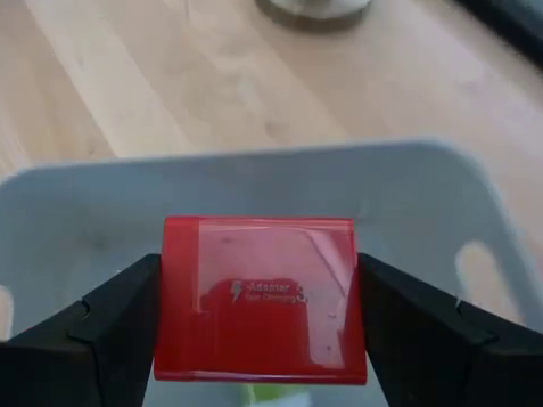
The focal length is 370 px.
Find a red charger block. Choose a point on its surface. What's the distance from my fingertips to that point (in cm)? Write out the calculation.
Where the fingertips would meet: pixel (255, 268), depth ≈ 10.9 cm
Red charger block: pixel (261, 311), depth ≈ 9.5 cm
Forward = object depth − fingertip depth = 9.5 − 10.9 = -1.4 cm
Right of the fingertips ≈ 0.0 cm
Down from the fingertips ≈ 0.9 cm
Total distance = √(forward² + right² + down²) = √((-1.4)² + 0.0² + 0.9²) = 1.7 cm
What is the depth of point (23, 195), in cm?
14.4
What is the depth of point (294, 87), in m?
0.268
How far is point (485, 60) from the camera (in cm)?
28.1
